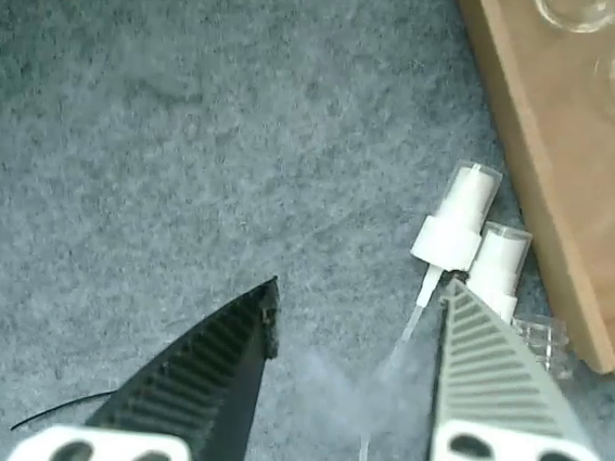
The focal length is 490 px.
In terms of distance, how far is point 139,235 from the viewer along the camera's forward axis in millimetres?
227

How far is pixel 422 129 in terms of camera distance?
20.3 centimetres

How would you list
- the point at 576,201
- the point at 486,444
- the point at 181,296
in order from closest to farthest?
the point at 486,444
the point at 576,201
the point at 181,296

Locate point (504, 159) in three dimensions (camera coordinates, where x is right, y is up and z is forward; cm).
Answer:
(7.9, 2.8, 19.8)

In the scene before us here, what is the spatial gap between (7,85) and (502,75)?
0.22 meters

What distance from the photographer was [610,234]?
19.3 centimetres

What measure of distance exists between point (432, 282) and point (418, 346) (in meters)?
0.03

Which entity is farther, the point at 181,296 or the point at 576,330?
the point at 181,296

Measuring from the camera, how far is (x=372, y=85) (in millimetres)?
204

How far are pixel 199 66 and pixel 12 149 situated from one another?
103mm

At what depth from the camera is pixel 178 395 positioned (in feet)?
0.30

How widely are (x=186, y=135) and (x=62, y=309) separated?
106mm

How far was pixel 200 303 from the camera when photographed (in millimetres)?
225

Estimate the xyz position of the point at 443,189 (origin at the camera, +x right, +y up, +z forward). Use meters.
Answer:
(0.056, 0.017, 0.204)

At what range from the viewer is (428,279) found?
194 mm

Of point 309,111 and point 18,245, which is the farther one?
point 18,245

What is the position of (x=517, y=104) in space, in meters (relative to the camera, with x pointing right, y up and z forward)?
(0.066, 0.040, 0.157)

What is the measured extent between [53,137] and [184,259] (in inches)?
3.42

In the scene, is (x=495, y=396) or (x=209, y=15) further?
(x=209, y=15)

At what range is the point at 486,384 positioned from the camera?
9.1cm

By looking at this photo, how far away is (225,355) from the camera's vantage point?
106 mm

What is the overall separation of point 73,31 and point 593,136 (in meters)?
0.23

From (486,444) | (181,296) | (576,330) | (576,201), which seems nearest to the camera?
(486,444)
